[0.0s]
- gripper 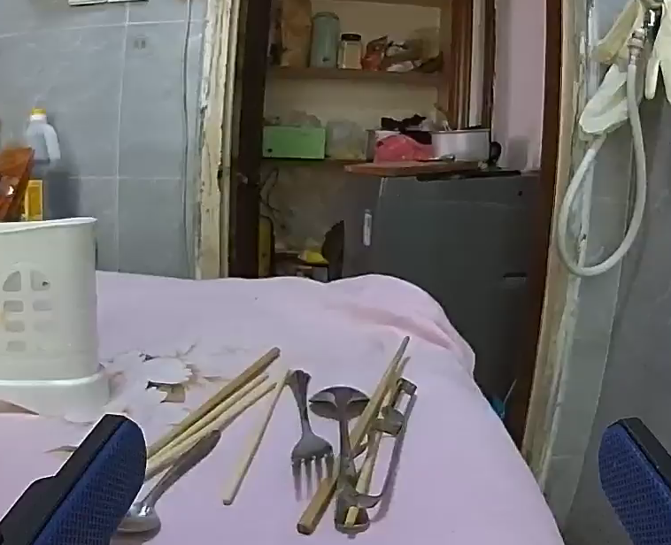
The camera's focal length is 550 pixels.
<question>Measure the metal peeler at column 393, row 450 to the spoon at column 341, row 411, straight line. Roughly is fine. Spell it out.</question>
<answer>five centimetres</answer>
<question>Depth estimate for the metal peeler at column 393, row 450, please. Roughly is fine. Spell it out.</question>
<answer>thirty-one centimetres</answer>
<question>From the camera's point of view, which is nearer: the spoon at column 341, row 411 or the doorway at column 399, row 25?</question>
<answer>the spoon</answer>
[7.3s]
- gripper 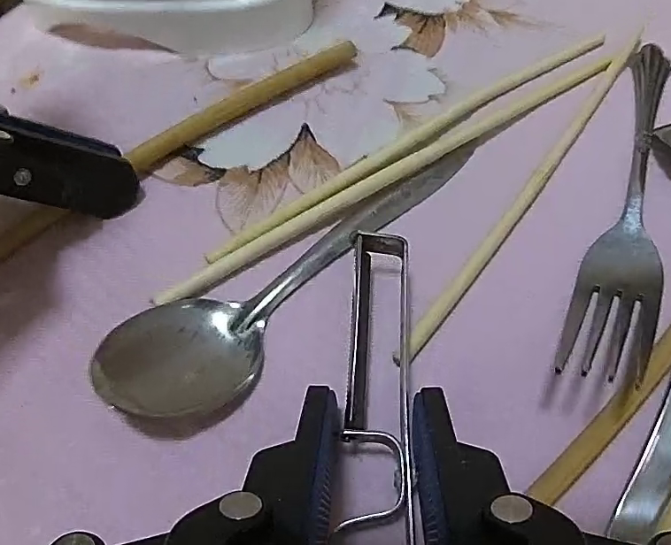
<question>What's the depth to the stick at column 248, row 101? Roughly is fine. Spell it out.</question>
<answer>eighteen centimetres</answer>
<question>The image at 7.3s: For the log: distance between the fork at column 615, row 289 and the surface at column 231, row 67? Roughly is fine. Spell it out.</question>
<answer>sixteen centimetres</answer>
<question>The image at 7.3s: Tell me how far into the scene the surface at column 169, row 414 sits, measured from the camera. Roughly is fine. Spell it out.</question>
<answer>twelve centimetres</answer>
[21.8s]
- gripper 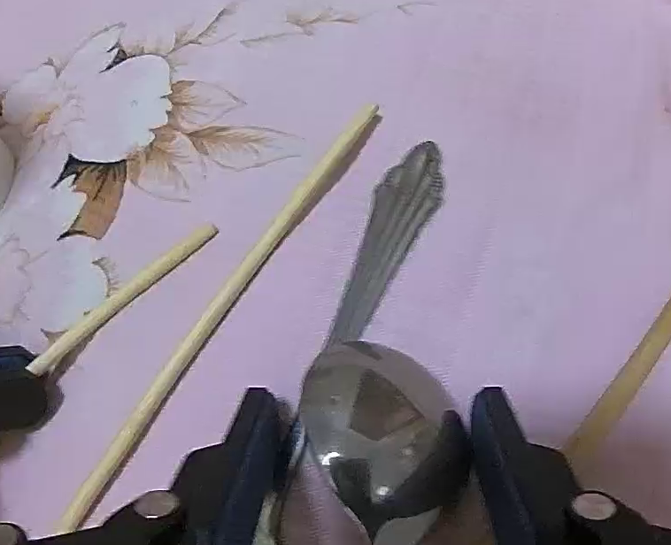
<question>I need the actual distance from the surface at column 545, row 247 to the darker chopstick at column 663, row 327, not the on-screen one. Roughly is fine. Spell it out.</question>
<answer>four centimetres</answer>
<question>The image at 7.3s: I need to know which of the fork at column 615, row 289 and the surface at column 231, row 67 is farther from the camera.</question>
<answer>the surface at column 231, row 67</answer>
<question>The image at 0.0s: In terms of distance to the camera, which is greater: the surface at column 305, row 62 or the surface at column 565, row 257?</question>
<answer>the surface at column 305, row 62</answer>
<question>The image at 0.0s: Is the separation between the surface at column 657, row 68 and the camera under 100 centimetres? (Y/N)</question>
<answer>Y</answer>
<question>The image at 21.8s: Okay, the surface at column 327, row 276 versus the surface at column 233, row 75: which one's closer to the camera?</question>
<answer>the surface at column 327, row 276</answer>
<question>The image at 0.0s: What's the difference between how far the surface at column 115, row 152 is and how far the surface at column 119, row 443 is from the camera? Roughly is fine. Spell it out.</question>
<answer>eighty-six centimetres</answer>
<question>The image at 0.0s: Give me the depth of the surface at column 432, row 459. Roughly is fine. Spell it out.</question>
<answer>thirty-one centimetres</answer>
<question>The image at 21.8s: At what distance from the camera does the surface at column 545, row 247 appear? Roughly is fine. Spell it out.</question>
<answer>fourteen centimetres</answer>
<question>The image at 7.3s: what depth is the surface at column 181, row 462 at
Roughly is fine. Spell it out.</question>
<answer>twelve centimetres</answer>
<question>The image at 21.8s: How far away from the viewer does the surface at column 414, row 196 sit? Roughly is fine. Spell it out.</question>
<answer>fifteen centimetres</answer>
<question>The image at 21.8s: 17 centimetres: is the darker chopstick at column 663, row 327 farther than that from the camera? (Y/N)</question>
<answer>N</answer>
